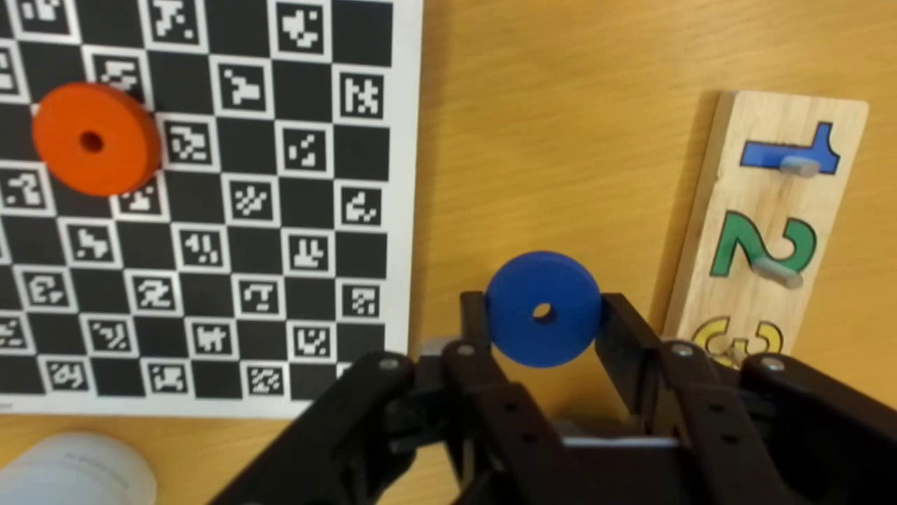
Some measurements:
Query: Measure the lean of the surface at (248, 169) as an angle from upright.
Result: 86°
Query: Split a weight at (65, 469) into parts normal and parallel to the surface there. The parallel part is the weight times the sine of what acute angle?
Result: 88°
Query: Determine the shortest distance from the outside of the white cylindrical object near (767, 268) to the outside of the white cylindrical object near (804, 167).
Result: 34 millimeters
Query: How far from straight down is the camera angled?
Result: 18°
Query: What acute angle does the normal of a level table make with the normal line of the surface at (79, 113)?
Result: 1°
